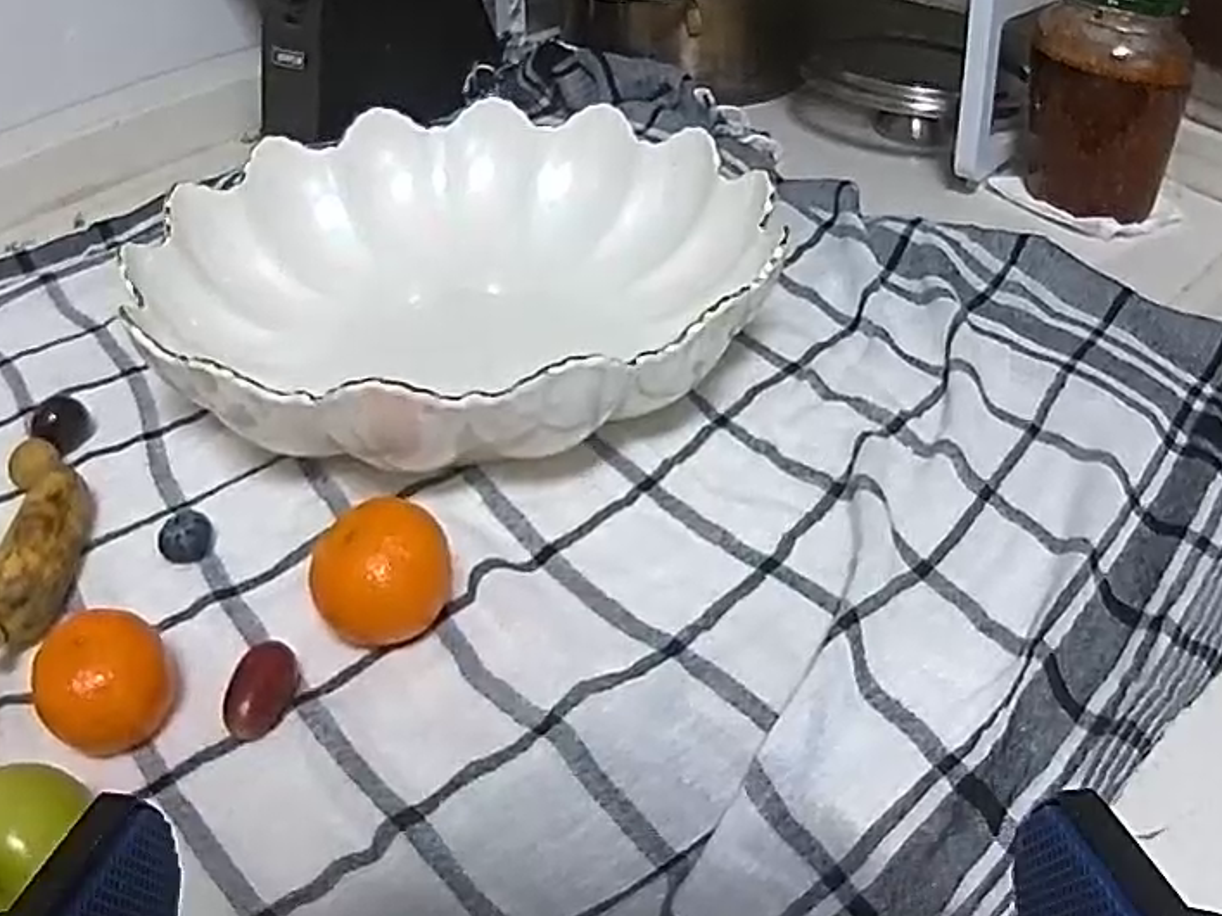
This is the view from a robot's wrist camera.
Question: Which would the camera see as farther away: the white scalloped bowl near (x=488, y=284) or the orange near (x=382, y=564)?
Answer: The white scalloped bowl

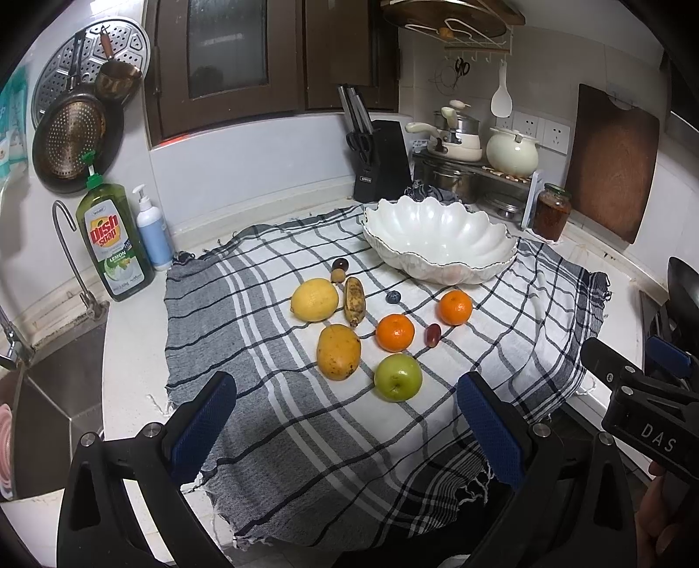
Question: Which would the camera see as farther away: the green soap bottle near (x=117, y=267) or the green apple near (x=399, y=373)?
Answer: The green soap bottle

